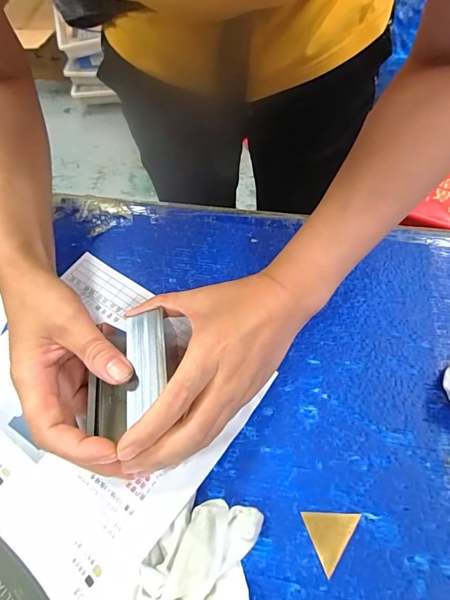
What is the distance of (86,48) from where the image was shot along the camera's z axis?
151.5 cm

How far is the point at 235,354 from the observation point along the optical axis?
0.236 m

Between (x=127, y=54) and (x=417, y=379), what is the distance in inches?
16.66

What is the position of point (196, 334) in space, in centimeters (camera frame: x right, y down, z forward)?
(-1.8, 2.2, 23.7)

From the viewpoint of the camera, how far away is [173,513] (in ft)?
0.763

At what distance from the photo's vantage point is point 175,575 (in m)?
0.212

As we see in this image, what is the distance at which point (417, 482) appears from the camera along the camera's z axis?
245 millimetres

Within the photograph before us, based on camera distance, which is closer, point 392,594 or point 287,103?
point 392,594

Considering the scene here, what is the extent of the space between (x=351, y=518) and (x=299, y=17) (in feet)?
1.362

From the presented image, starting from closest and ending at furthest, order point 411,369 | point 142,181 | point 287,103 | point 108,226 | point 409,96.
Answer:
point 409,96 < point 411,369 < point 108,226 < point 287,103 < point 142,181

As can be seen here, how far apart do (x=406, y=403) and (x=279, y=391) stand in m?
0.092

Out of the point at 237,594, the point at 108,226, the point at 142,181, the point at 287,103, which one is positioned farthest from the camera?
the point at 142,181

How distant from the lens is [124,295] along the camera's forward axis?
1.077 feet

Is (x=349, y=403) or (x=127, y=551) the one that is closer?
(x=127, y=551)

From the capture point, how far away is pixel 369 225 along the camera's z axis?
0.842 feet

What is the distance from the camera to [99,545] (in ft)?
0.764

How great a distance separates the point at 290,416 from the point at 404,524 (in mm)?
94

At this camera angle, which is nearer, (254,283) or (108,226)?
(254,283)

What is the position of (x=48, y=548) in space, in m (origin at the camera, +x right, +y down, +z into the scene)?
(-0.114, 0.160, 0.237)

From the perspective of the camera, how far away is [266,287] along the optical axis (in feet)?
0.852

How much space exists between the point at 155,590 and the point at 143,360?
13.2 centimetres

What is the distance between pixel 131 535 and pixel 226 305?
0.158 metres

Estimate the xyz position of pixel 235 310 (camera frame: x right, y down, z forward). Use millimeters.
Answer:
(7, 7, 251)
